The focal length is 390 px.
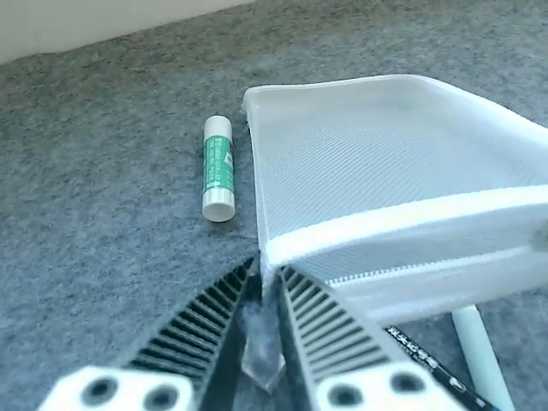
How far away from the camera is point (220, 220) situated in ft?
0.852

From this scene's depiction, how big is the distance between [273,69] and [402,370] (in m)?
0.328

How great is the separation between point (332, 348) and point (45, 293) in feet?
0.724

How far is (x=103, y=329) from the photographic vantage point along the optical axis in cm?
22.1

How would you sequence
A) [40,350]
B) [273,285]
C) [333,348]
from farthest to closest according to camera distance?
[40,350], [273,285], [333,348]

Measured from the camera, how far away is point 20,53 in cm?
42.5

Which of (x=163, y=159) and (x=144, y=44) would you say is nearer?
(x=163, y=159)

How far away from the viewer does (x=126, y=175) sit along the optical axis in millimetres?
298

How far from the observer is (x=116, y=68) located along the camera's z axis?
393mm

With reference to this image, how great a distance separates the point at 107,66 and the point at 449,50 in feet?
1.087

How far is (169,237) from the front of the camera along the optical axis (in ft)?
0.845

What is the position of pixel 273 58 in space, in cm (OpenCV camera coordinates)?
(-0.2, -14.3, 37.4)

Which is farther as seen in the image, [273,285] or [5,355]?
[5,355]

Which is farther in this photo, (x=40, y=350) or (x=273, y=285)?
(x=40, y=350)

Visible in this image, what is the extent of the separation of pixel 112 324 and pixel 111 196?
0.102 meters

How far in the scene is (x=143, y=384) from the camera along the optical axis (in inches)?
2.92

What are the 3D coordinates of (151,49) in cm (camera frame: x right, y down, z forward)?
(-13.0, -16.6, 40.9)

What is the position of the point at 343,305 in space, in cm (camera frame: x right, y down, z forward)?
(1.7, 2.5, 9.9)

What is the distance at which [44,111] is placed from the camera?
1.182 ft

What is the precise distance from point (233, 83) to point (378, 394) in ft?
1.068

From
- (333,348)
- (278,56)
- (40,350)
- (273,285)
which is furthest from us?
(278,56)

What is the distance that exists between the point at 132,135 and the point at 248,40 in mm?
162

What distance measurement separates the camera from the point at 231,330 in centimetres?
9.9
